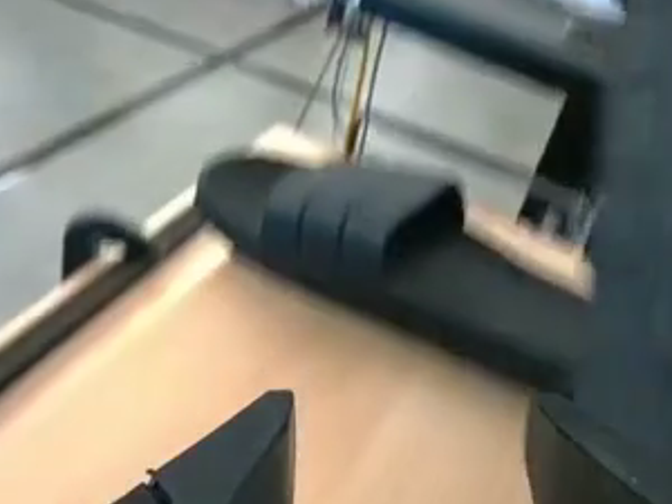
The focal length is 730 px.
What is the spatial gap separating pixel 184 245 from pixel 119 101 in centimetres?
231.1

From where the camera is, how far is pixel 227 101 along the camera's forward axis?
293.6cm

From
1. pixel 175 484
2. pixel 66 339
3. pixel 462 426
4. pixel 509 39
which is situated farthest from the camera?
pixel 509 39

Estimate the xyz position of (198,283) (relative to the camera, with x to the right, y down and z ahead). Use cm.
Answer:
(-7.0, 1.6, 37.2)

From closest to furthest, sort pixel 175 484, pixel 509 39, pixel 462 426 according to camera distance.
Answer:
pixel 175 484 → pixel 462 426 → pixel 509 39

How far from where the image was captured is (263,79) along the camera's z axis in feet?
10.332

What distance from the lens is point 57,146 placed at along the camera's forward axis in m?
2.457

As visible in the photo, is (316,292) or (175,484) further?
(316,292)

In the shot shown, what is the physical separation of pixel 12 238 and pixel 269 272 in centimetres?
186.3

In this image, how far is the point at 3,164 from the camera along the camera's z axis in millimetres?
2316

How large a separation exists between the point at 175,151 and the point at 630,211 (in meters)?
2.474

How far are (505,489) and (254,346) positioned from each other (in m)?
0.131

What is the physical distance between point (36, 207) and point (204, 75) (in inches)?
45.32

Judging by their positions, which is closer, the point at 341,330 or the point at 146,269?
the point at 341,330

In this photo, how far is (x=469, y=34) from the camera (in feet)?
2.874

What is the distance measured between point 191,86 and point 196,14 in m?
0.775

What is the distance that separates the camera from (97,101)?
274.0 centimetres

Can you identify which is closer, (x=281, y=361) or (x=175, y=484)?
(x=175, y=484)

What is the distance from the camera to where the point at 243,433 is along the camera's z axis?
8.7 cm

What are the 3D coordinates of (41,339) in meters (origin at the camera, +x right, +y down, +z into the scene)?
(-0.206, 0.061, 0.506)

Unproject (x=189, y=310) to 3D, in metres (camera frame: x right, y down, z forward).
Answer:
(-0.072, 0.029, 0.355)

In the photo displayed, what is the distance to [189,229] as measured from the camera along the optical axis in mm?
660

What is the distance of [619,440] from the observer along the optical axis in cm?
8.5
